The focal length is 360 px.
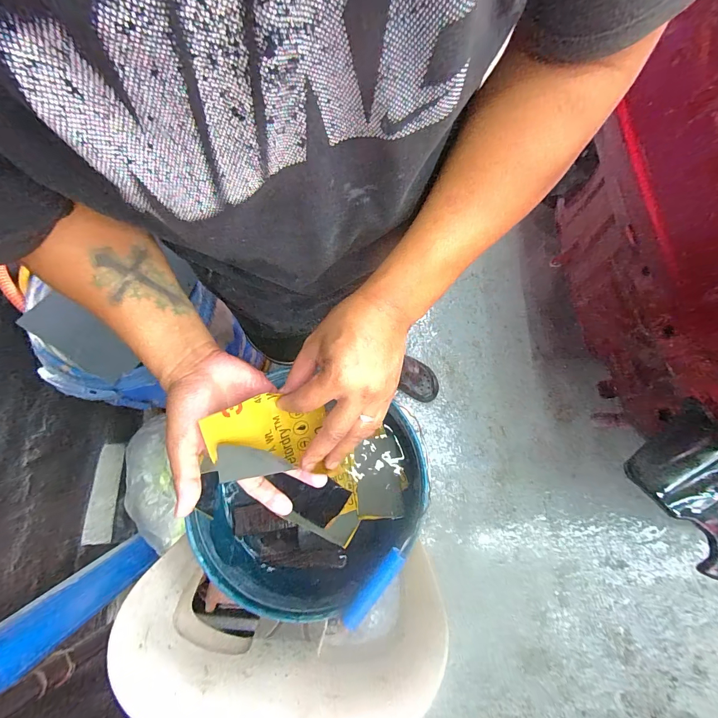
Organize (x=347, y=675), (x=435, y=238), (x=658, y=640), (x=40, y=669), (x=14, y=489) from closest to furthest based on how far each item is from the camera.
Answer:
(x=435, y=238), (x=347, y=675), (x=40, y=669), (x=14, y=489), (x=658, y=640)

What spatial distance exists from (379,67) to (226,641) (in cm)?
62.4

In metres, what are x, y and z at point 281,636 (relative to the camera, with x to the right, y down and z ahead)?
(-0.102, 0.364, 0.469)

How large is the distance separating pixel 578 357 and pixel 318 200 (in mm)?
1265

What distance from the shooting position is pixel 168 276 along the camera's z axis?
358 mm

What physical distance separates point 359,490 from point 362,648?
0.615 feet

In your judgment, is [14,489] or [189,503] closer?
[189,503]

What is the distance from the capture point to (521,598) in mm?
1108

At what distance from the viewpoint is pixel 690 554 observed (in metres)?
1.139

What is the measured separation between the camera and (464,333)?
1.304 metres

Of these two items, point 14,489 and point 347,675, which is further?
point 14,489

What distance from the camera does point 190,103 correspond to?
19.6 cm

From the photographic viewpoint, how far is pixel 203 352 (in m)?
0.353

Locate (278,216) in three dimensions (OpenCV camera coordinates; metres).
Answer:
(-0.067, -0.119, 0.300)

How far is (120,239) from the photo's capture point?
32.5 cm

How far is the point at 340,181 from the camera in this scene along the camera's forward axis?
278 millimetres

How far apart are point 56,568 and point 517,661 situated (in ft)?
4.310

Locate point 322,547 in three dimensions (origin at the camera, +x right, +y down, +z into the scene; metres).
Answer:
(-0.054, 0.279, 0.532)

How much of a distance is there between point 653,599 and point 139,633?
145.8cm

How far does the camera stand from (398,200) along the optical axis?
0.297m

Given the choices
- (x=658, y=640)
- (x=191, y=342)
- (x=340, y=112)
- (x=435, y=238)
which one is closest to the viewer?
(x=340, y=112)

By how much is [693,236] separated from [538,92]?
52.3 centimetres

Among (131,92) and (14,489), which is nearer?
(131,92)
